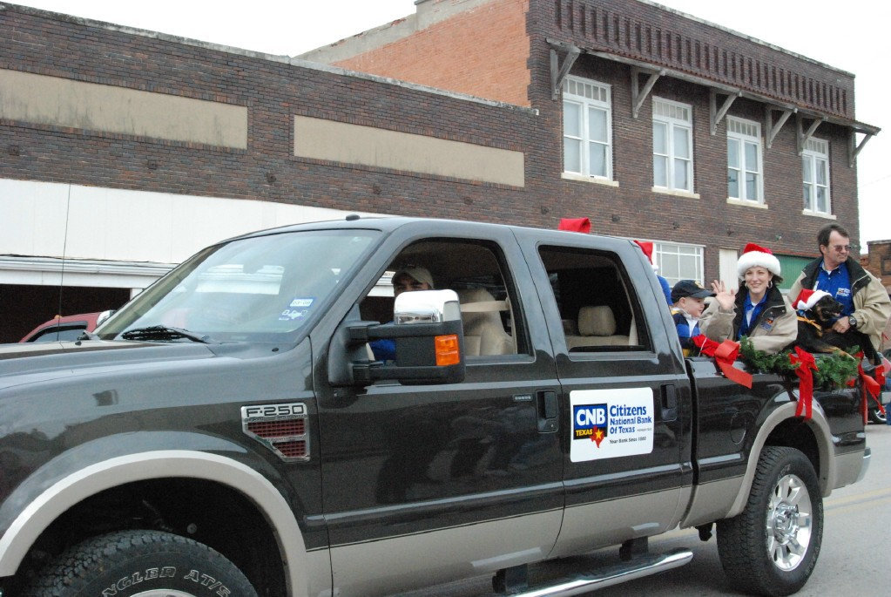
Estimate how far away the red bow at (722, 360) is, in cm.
542.2
